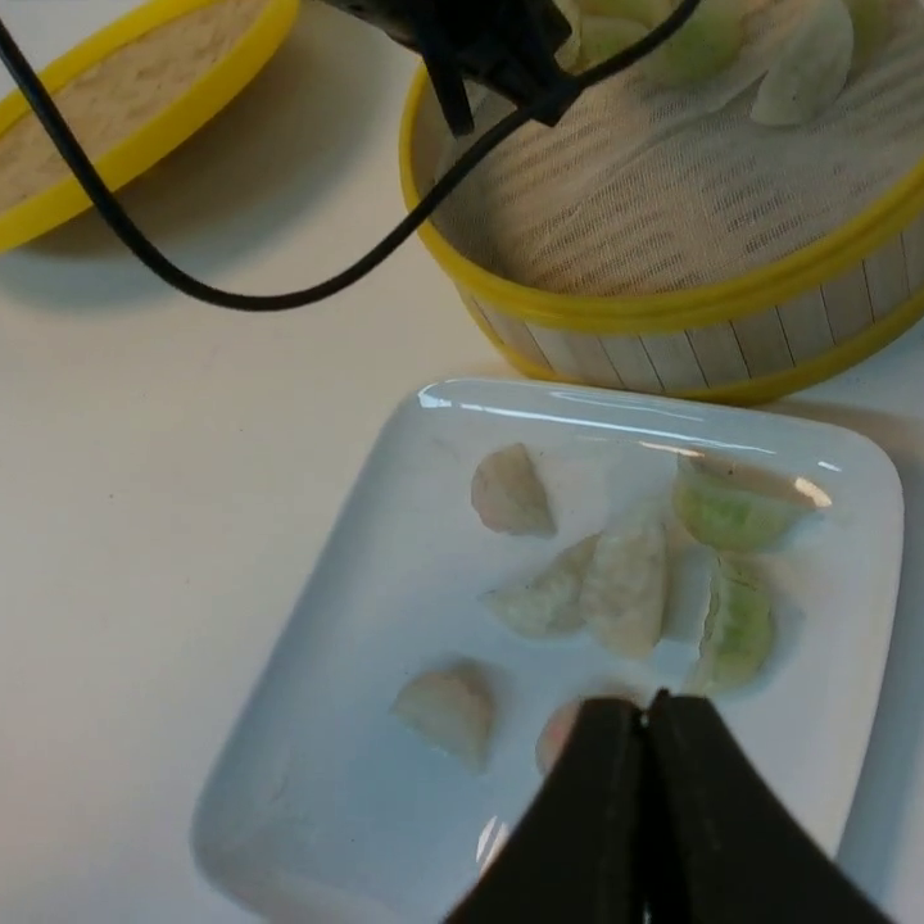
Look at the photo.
Sweeping across the picture rightward, which of the pale green dumpling @ x=738, y=633 or the whitish dumpling @ x=510, y=496 gets touched last?
A: the pale green dumpling B: the whitish dumpling
A
From the camera's view, does putting your hand on the right side of the pale green dumpling @ x=738, y=633 and pushing move the pale green dumpling @ x=738, y=633 toward the whitish dumpling @ x=510, y=496?
A: no B: yes
B
